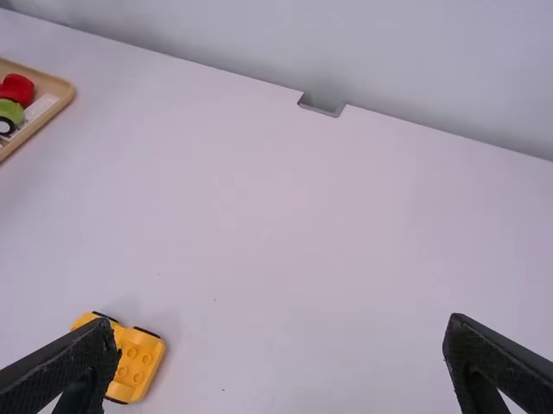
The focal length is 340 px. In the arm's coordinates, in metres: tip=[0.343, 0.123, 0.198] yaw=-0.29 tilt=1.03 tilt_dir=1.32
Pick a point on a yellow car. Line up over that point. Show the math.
Yellow car: at (143, 348)
Spot straight below the gripper: (302, 399)
Gap right in the image: about -0.141 m
Gap up in the image: about 0.040 m
Image right, in the arm's axes = (cos(yaw), sin(yaw)) = (cos(-0.29), sin(-0.29)) = (0.958, -0.286)
Image up, in the arm's axes = (-sin(yaw), cos(yaw)) = (0.286, 0.958)
Move = gap right * image right + gap up * image up = -0.141 * (0.958, -0.286) + 0.040 * (0.286, 0.958) = (-0.124, 0.079) m
Goal = tip + move = (0.343, 0.123) + (-0.124, 0.079) = (0.219, 0.202) m
Distance to move = sqrt((-0.124)^2 + 0.079^2) = 0.147 m
Lined up to begin with (within 0.02 m)? 0.147 >= 0.02, so no
